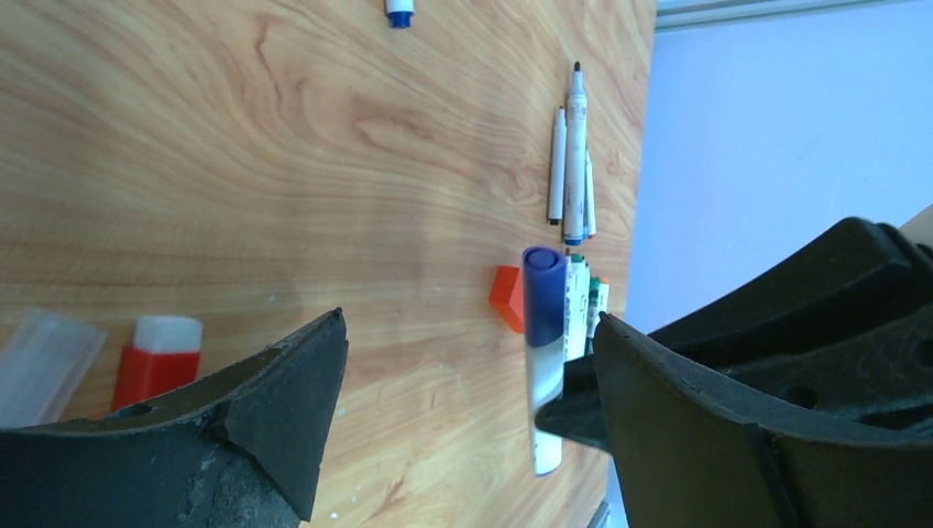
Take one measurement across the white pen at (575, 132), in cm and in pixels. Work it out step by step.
Real size ≈ 13.7 cm
Edges: (574, 244), (576, 63)
Size in the image = √((576 - 574)² + (244 - 63)²) = 181 px
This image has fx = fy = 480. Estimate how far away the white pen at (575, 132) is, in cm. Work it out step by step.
Distance from the camera = focal length · real size / size in the image = 480 · 13.7 / 181 = 36.3 cm
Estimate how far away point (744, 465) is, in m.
0.066
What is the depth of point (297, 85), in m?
0.146
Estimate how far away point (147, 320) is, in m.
0.110
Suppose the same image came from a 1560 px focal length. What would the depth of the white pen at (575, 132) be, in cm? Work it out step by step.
Distance from the camera = focal length · real size / size in the image = 1560 · 13.7 / 181 = 118.1 cm
